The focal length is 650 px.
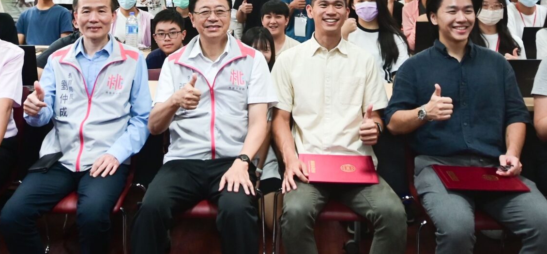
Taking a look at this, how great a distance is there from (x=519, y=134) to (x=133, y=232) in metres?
1.62

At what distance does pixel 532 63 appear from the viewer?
3402 millimetres

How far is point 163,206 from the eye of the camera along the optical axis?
8.33ft

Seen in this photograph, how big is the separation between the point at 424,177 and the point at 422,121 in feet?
0.78

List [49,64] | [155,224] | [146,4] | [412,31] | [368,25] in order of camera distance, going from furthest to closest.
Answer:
[146,4]
[412,31]
[368,25]
[49,64]
[155,224]

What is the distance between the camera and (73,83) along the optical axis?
115 inches

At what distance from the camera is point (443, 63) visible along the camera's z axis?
9.24ft

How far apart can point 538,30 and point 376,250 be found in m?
2.31

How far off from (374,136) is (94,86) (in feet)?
4.15

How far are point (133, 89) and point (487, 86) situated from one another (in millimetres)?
1566

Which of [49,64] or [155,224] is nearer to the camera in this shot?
[155,224]

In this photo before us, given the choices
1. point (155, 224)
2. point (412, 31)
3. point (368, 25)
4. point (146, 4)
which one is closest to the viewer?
point (155, 224)

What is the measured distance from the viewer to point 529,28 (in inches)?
176

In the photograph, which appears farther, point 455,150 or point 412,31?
point 412,31

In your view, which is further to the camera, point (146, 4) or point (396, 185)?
point (146, 4)

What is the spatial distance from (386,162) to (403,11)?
6.80ft

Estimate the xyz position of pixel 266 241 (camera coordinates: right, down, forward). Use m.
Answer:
(-0.03, 0.59, 3.46)

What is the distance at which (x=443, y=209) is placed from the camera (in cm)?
253

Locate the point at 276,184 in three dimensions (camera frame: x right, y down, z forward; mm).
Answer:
(14, 243, 2820)

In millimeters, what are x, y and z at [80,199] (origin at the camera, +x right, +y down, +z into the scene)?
(-786, 291, 2677)

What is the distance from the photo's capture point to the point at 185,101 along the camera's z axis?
2.65 m

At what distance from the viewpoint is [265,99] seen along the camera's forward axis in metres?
2.89

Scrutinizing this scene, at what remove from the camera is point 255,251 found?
8.28 ft
